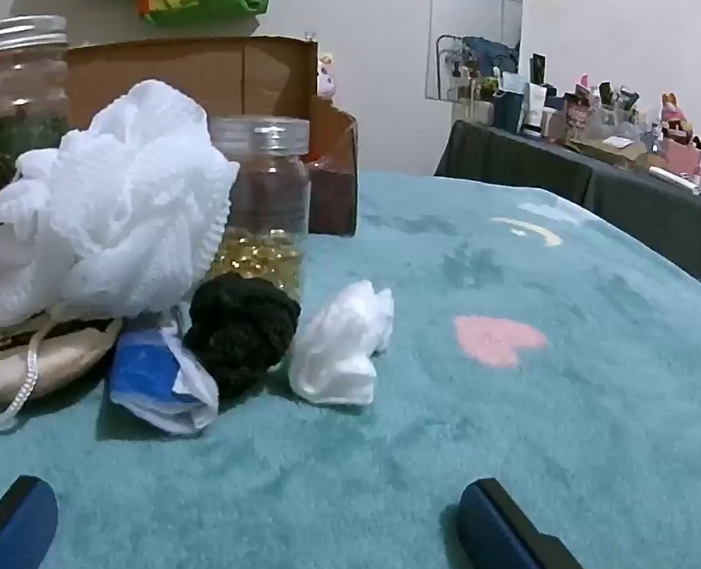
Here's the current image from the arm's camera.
- Tell me the distance between the camera and the surface at x=221, y=441. Use centimeters. Return JSON.
- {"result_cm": 12.4}
- Tell me the distance between the camera and the surface at x=425, y=122. Use centimeters. Return JSON.
- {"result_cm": 134.5}
- Tell me the distance between the camera and the surface at x=452, y=520. Use centimeters. Return JSON.
- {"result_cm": 10.8}
- Tell me the distance between the camera and the surface at x=334, y=460. Use centimeters. Return JSON.
- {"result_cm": 12.3}
- Tell me the distance between the camera and the surface at x=206, y=13. Use centimeters. Return JSON.
- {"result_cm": 103.5}
- Tell me the distance between the camera and the surface at x=158, y=474. Use centimeters. Return JSON.
- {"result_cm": 10.8}
- dist the surface at x=425, y=122 to the surface at x=334, y=460? Use centimeters. Return JSON.
- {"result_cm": 134.7}
